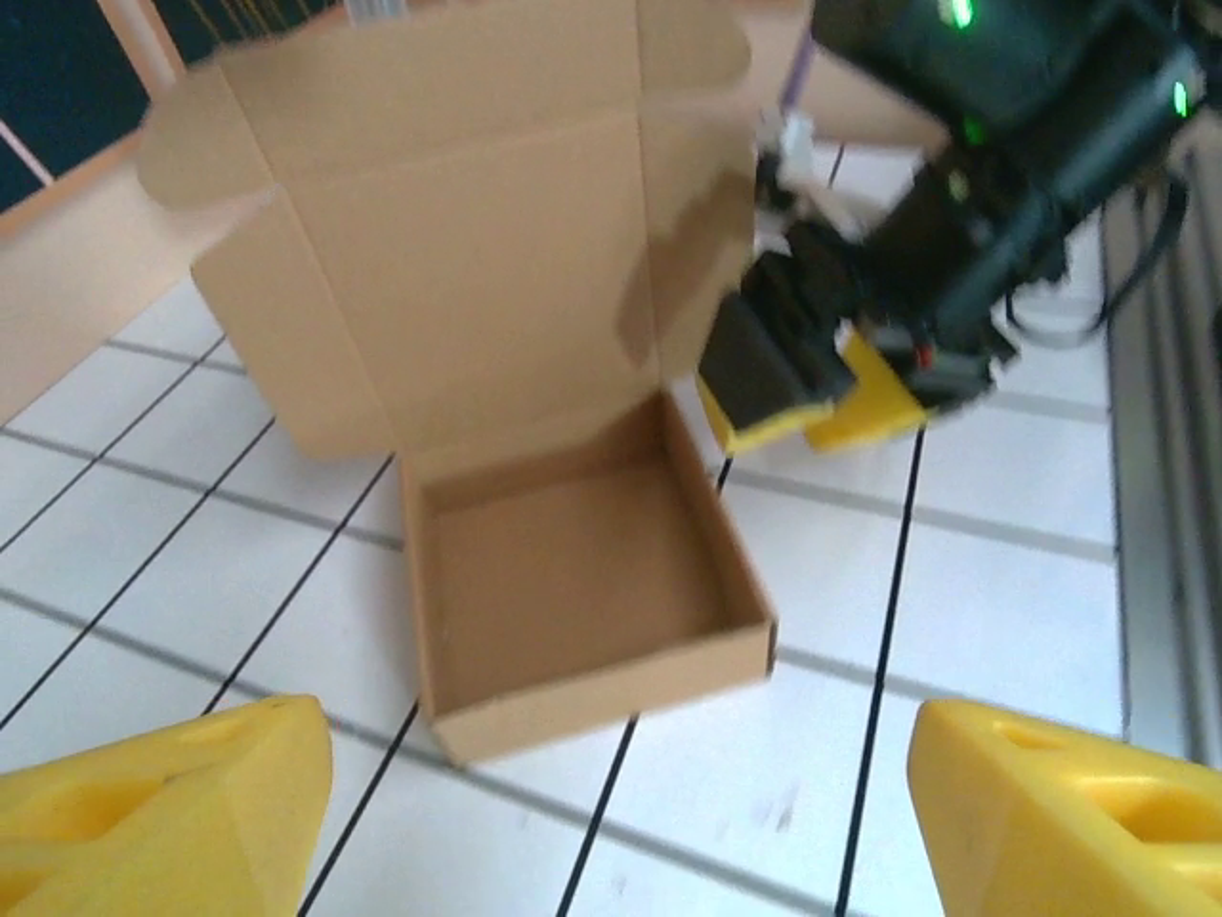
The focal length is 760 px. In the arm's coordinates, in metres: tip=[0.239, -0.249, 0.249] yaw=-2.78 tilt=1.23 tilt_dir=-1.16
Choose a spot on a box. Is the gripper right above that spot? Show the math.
Box: at (575, 554)
Going straight down, the gripper lands: below the image
Error right in the image: about -0.047 m
Error up in the image: about 0.204 m
Image right, in the arm's axes = (cos(yaw), sin(yaw)) = (cos(-2.78), sin(-2.78)) = (-0.935, -0.354)
Image up, in the arm's axes = (-sin(yaw), cos(yaw)) = (0.354, -0.935)
Move = error right * image right + error up * image up = -0.047 * (-0.935, -0.354) + 0.204 * (0.354, -0.935) = (0.116, -0.174) m
Goal = tip + move = (0.239, -0.249) + (0.116, -0.174) = (0.355, -0.423) m
Distance to move = sqrt(0.116^2 + (-0.174)^2) = 0.209 m
Lined up (within 0.02 m)? 0.209 >= 0.02, so no
